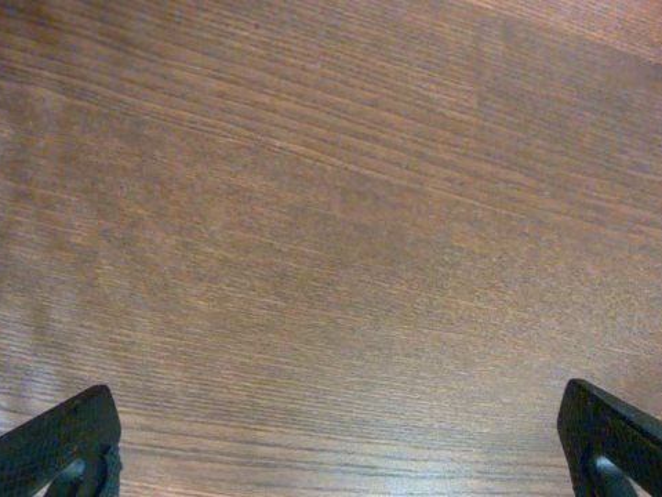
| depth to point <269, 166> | 22.7 cm. |
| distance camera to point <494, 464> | 24.7 cm. |
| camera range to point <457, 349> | 24.2 cm. |
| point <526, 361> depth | 24.7 cm. |
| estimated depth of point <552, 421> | 25.0 cm. |
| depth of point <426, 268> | 23.9 cm. |
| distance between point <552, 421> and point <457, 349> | 7.2 cm. |
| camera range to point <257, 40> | 22.4 cm. |
